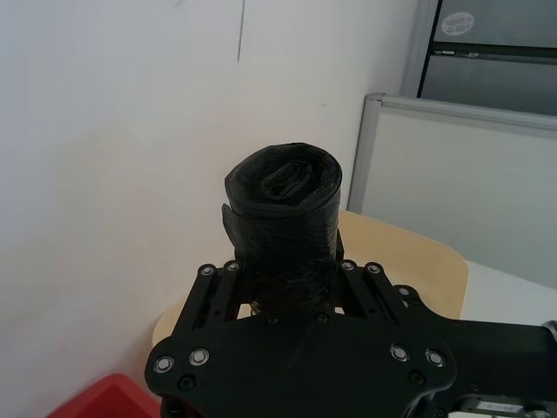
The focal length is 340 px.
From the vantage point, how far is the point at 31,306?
0.23 metres

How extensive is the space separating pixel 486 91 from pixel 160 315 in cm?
60.0

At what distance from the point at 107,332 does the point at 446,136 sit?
0.47m

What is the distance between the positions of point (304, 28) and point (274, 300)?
0.28m

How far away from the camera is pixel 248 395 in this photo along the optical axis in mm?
92

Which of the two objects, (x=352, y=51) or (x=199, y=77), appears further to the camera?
(x=352, y=51)

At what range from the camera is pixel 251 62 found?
0.29m

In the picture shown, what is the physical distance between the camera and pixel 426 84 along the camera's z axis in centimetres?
60.3

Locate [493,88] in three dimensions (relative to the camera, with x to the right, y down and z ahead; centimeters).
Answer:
(35.6, -20.1, 56.0)

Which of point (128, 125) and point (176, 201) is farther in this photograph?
point (176, 201)

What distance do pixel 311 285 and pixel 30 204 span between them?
0.17 m

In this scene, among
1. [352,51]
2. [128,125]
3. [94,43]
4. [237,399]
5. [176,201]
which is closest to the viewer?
[237,399]

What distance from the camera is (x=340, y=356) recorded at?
0.330ft

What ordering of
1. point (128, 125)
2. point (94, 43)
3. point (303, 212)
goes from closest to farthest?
point (303, 212), point (94, 43), point (128, 125)

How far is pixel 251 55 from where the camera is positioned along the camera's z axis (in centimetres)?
28.9

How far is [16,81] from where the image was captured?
173 mm

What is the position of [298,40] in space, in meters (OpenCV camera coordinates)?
(0.021, -0.165, 0.331)

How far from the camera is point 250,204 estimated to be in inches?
5.27

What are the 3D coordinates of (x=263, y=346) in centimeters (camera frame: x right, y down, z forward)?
(-0.4, 4.2, 10.6)

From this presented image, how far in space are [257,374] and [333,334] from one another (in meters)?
0.03

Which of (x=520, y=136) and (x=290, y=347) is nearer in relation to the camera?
(x=290, y=347)

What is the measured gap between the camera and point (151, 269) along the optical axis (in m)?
0.30

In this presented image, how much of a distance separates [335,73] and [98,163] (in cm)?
29.5
